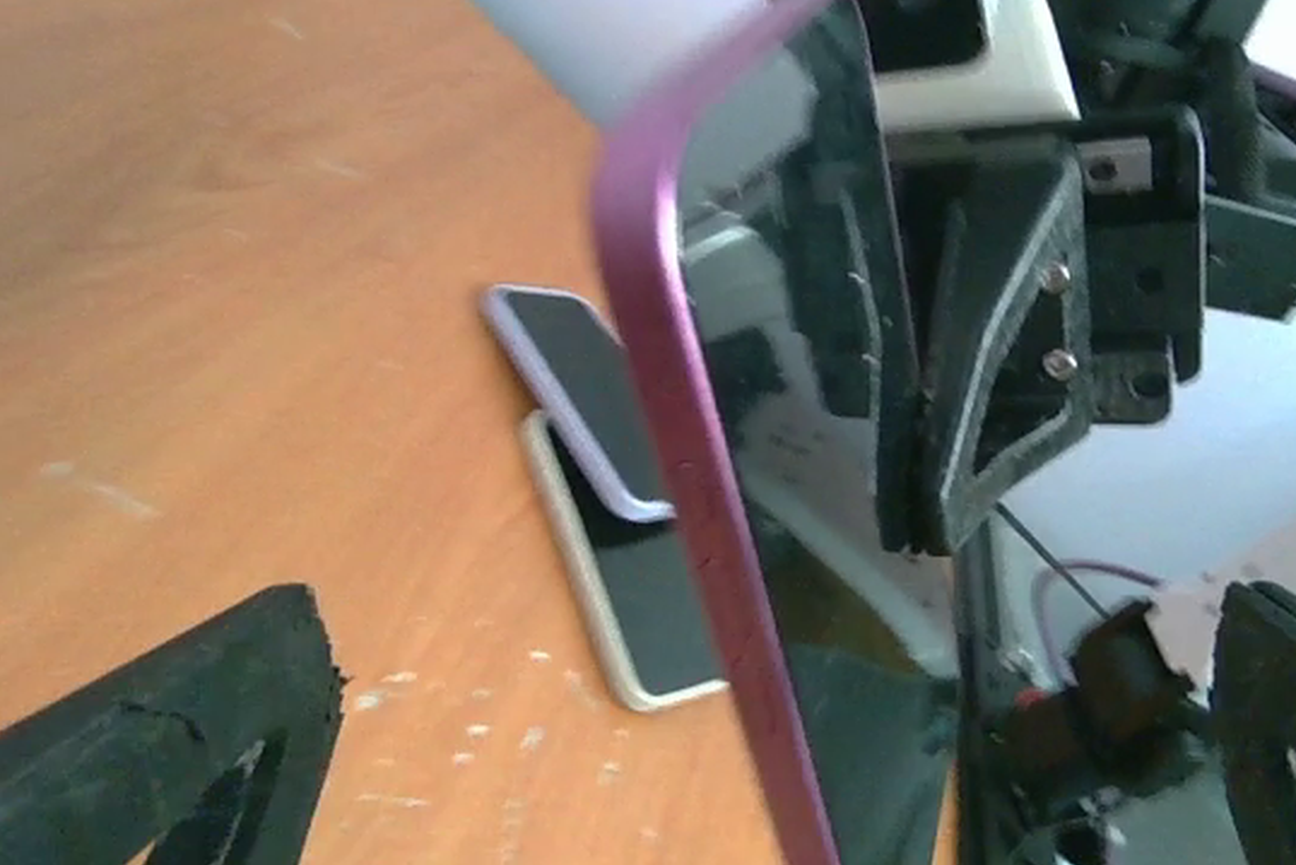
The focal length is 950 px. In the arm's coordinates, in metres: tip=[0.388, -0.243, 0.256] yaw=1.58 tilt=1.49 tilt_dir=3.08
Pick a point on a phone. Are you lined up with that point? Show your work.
Phone: pixel (719, 516)
Going straight down, the gripper lands at: (768, 644)
Error right in the image: about -0.013 m
Error up in the image: about 0.003 m
Image right, in the arm's axes = (cos(yaw), sin(yaw)) = (cos(1.58), sin(1.58)) = (-0.009, 1.000)
Image up, in the arm's axes = (-sin(yaw), cos(yaw)) = (-1.000, -0.009)
Move = error right * image right + error up * image up = -0.013 * (-0.009, 1.000) + 0.003 * (-1.000, -0.009) = (-0.003, -0.013) m
New position = tip + move = (0.388, -0.243) + (-0.003, -0.013) = (0.385, -0.256) m
Distance to move = sqrt((-0.003)^2 + (-0.013)^2) = 0.013 m
Lined up (within 0.02 m)? 0.013 < 0.02, so yes
